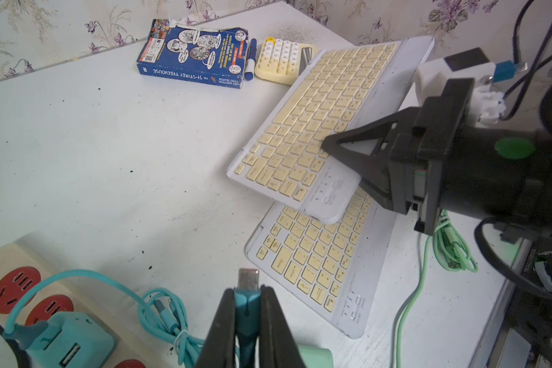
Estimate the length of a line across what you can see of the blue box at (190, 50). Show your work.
True span ≈ 19.7 cm
Opposite edges: (145, 44), (245, 59)
Span in pixels = √((245 − 145)² + (59 − 44)²) = 101 px
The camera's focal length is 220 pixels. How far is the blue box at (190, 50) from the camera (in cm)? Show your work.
Depth = focal length × true span / span in pixels = 220 × 19.7 / 101 = 42.9 cm
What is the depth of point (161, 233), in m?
0.270
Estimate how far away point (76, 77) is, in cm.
40.3
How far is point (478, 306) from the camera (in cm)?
25.9
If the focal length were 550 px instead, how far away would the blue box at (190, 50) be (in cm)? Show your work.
Depth = focal length × true span / span in pixels = 550 × 19.7 / 101 = 107.3 cm
